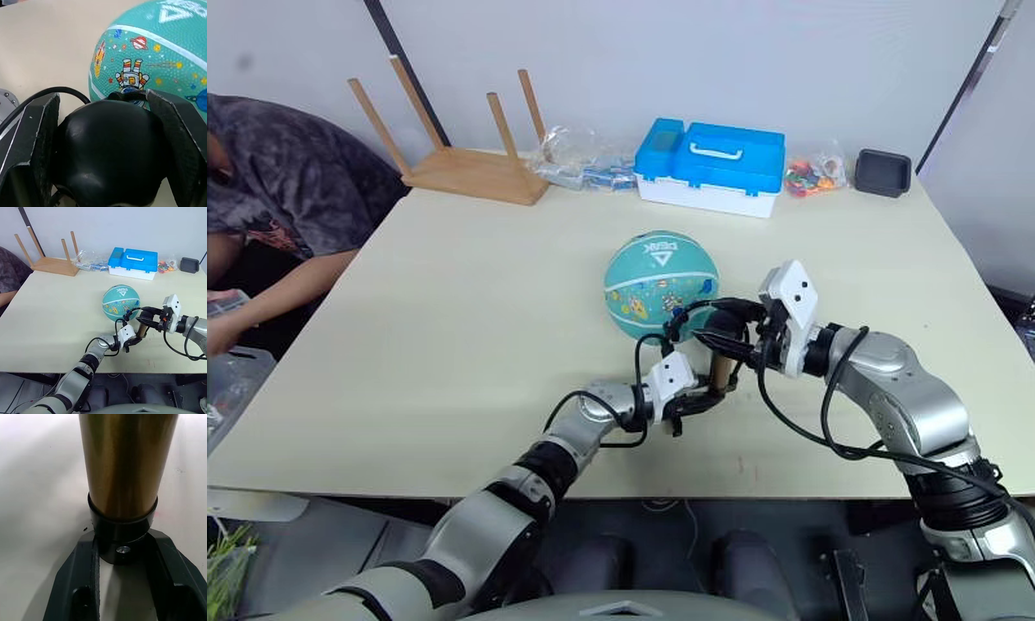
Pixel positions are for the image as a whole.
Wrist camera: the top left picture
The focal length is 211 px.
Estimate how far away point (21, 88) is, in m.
0.390
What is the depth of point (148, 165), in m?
0.070
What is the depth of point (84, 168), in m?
0.069
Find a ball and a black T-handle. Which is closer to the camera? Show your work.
Ball: at (173, 66), depth ≈ 16.2 cm
Black T-handle: at (109, 157), depth ≈ 7.0 cm
Comparison: 7.0 < 16.2
Closer: black T-handle
